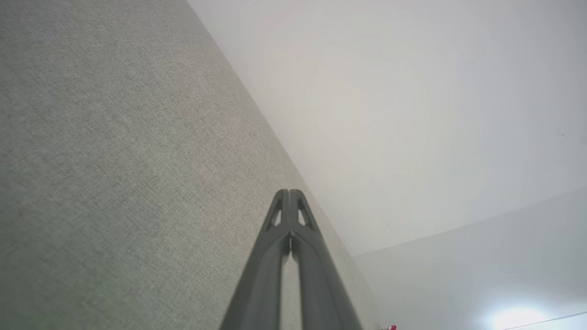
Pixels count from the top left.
Tell me the distance from the viewpoint to the point at (138, 309). I need it in mm. Answer in JSON. -> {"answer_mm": 138}
Which is farther out, the point at (69, 165) or the point at (184, 216)? Answer in JSON. -> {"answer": "point at (184, 216)"}
What's the camera's distance to the point at (237, 246) (mm)? Answer in JSON. -> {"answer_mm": 217}
The point at (96, 107) is it farther from camera than the point at (171, 112)? Answer in JSON. -> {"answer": false}
How far away from the viewer does the point at (119, 145) sit (mm)? Answer in JSON. -> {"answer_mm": 163}
Based on this photo, what's the distance between the point at (138, 309) and the point at (96, 107) (mm)? Answer in JSON. -> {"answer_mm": 143}
What is the direct line distance between the point at (119, 145) and the point at (237, 246) (mm)? Answer in JSON. -> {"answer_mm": 133}
